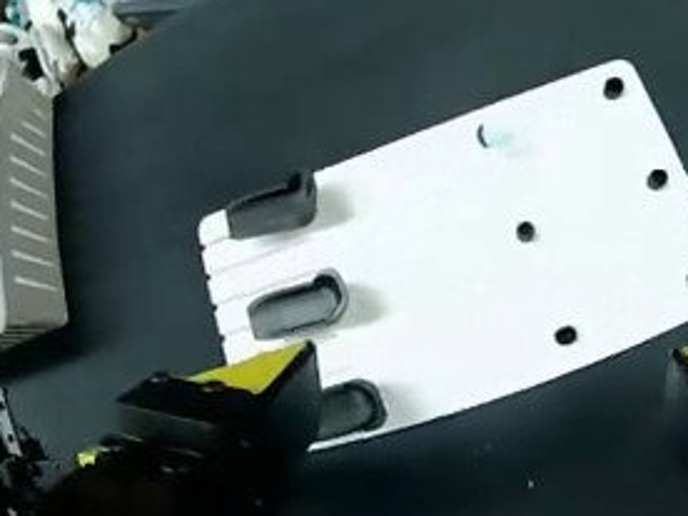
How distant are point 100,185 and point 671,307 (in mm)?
421

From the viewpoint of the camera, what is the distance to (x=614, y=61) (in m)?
0.28

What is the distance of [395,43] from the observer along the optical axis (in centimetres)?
32.9

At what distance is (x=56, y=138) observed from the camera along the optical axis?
1.453ft

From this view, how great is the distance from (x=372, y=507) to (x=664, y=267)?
0.22 m

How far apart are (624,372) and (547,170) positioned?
0.405ft

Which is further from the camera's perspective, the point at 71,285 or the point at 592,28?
the point at 71,285

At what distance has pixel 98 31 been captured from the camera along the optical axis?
0.72 m

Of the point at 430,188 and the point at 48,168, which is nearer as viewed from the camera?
the point at 430,188

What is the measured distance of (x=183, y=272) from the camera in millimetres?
363

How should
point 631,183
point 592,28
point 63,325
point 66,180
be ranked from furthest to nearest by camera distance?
point 66,180, point 63,325, point 592,28, point 631,183

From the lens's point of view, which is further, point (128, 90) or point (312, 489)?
point (128, 90)

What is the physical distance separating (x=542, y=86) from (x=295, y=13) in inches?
7.56

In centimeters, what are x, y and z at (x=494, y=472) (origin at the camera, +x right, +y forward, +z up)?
(7.7, 27.4, -12.5)

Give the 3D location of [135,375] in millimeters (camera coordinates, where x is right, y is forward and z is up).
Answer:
(-160, 370, -91)

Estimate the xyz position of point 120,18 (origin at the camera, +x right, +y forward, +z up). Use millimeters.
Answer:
(-328, 629, 300)

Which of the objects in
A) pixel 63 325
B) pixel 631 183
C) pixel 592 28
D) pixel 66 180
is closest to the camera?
pixel 631 183

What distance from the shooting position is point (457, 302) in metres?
0.28

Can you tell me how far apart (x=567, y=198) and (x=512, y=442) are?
0.14 metres

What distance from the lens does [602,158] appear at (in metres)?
0.27

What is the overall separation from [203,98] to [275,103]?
6.7cm

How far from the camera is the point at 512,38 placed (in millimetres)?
301

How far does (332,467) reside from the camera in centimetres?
30.8
